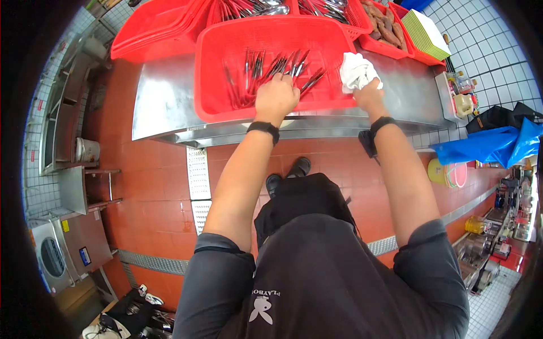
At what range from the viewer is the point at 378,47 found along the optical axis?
1.741ft

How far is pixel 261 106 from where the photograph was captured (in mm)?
361

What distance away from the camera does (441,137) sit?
0.92 m

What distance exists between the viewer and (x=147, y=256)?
52.26 inches

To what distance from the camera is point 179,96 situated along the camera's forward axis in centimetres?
52.9

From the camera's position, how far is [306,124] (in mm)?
961

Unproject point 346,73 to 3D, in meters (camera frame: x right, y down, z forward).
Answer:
(0.179, -0.303, 0.433)

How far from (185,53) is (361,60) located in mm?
652

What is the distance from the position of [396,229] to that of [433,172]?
2.13m

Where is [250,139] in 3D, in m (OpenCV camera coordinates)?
(-0.066, -0.064, 0.310)

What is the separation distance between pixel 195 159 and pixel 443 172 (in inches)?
102.40

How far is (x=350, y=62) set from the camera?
408 millimetres

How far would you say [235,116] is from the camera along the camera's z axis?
43.7cm

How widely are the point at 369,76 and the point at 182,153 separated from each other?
1472 mm

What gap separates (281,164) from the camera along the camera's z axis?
1.45 metres

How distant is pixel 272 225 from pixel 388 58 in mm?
952

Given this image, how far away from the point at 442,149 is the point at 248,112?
4.495 ft

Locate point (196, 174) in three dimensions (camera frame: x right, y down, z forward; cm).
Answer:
(-76.5, -0.4, 133.2)
